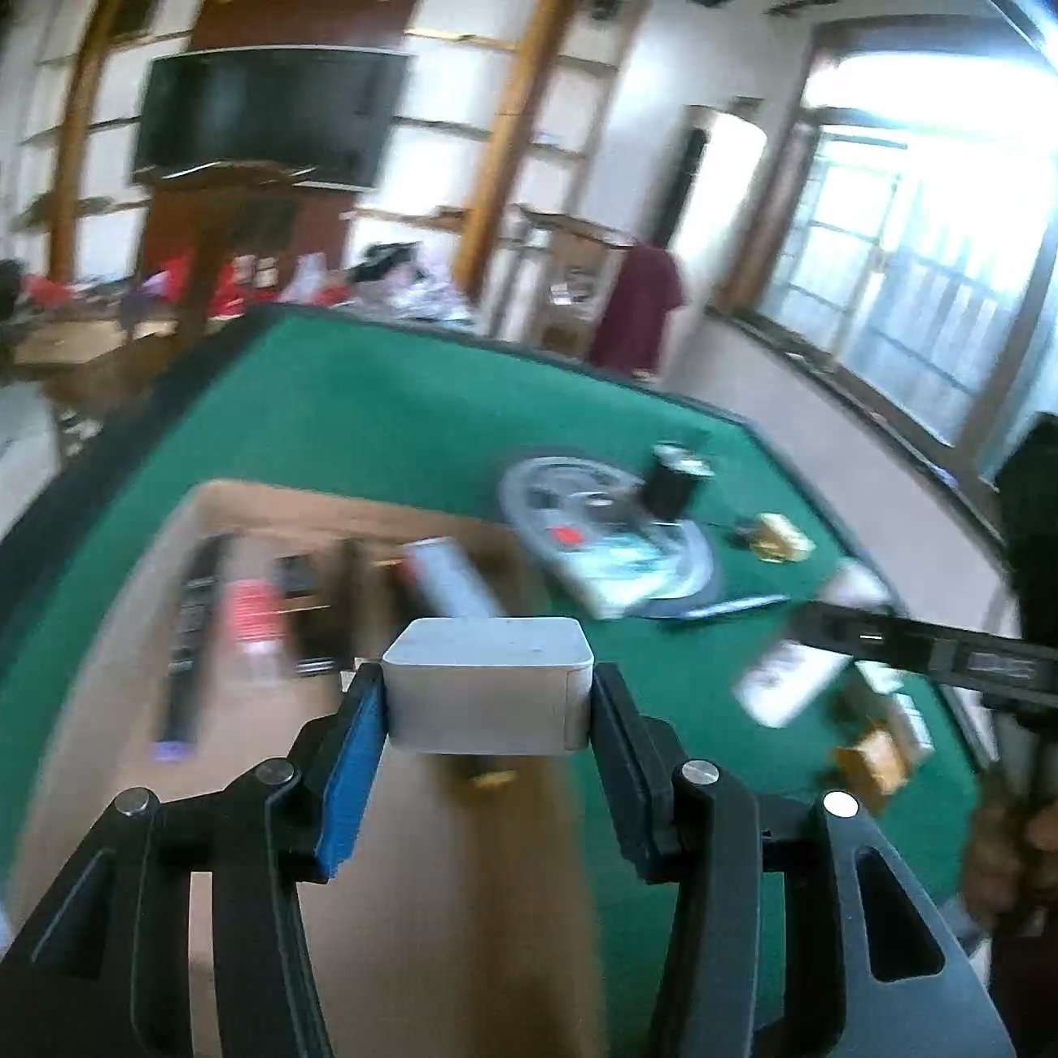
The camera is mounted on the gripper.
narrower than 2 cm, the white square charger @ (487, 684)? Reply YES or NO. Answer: NO
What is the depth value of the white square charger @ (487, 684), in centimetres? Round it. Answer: 11 cm
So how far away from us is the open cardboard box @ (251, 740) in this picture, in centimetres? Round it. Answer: 19 cm
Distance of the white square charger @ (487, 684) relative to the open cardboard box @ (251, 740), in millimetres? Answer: 145 mm
